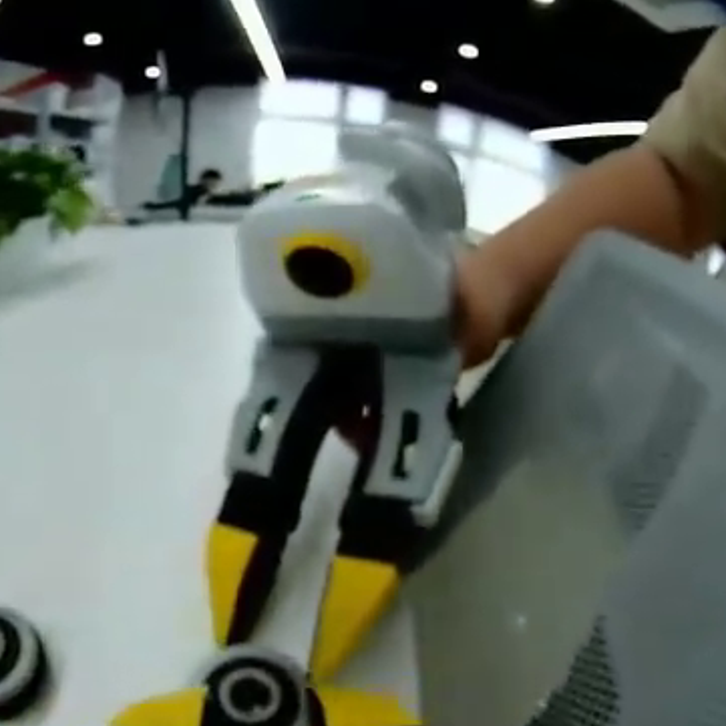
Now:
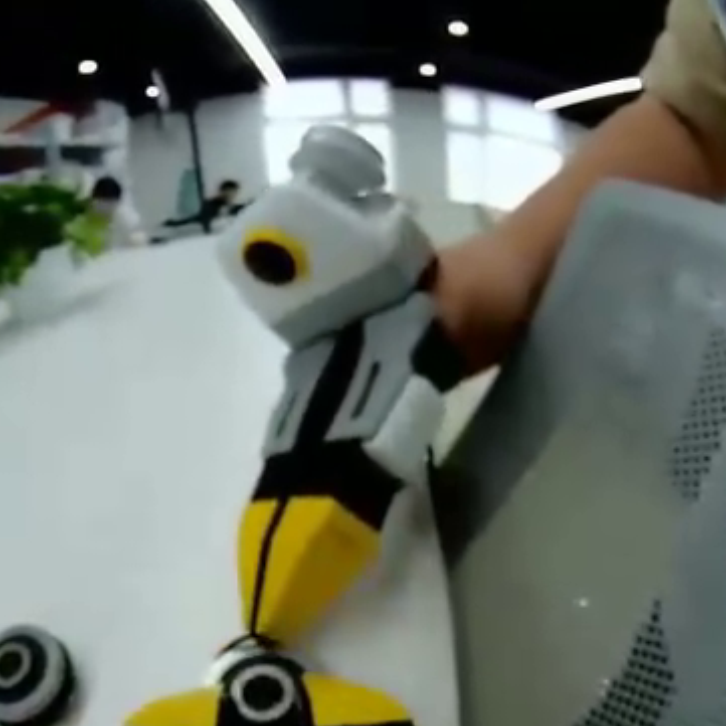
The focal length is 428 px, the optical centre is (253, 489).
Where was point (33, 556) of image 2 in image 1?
[1, 535]
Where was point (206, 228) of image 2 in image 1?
[183, 214]
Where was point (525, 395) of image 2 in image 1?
[497, 419]
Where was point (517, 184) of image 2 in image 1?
[499, 208]
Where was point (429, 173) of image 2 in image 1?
hidden
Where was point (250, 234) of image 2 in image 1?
moved
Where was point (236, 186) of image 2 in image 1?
[218, 176]
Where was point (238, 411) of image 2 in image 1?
[211, 406]
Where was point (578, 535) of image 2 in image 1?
[534, 557]
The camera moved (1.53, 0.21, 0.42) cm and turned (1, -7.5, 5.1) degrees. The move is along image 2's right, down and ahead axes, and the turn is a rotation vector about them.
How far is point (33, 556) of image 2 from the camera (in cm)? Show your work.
In image 1: (1, 535)
Lens distortion: too large to triangulate
Depth: about 20.5 cm
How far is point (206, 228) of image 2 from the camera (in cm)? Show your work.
In image 1: (183, 214)
Lens distortion: too large to triangulate
Depth: about 178.2 cm
